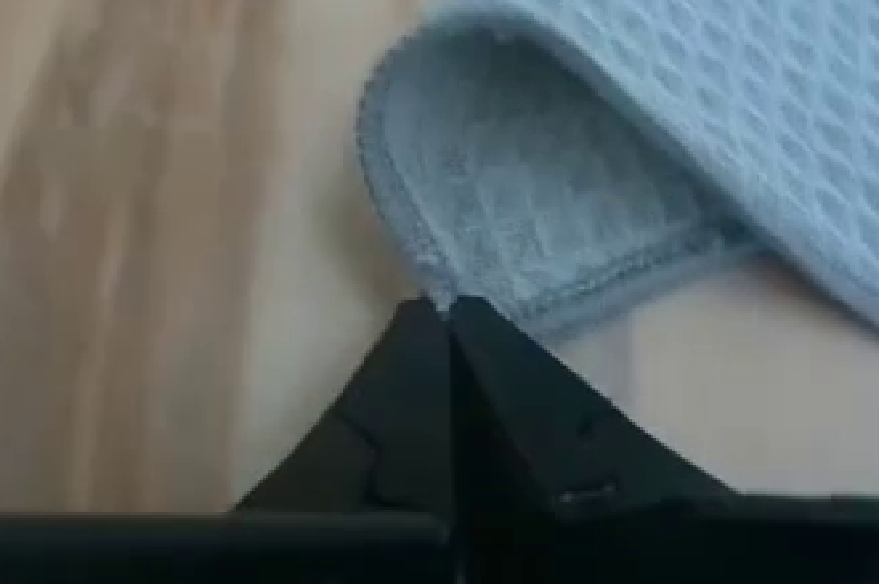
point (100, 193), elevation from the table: 0.0 centimetres
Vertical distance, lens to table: 9.3 centimetres
